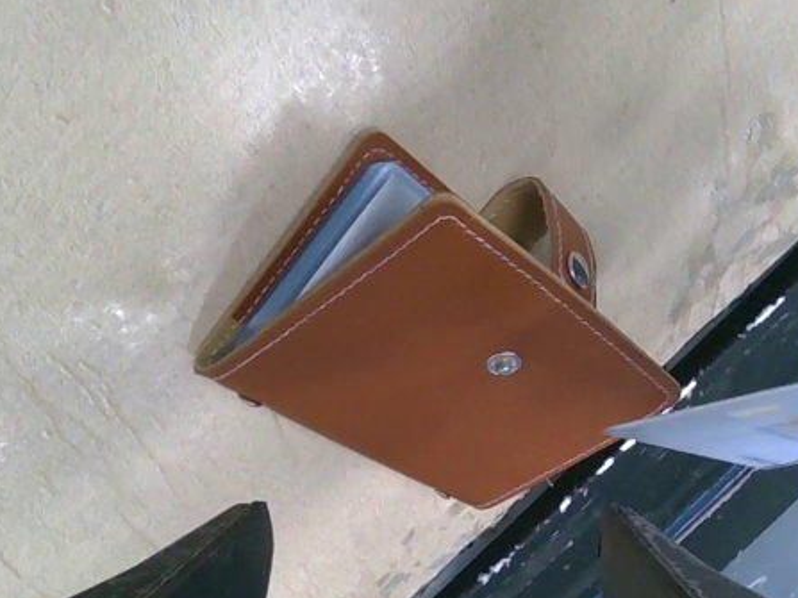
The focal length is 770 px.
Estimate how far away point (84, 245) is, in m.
0.167
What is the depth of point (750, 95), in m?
0.234
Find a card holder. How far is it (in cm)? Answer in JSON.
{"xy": [441, 354], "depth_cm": 18.5}
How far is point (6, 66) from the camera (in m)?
0.145
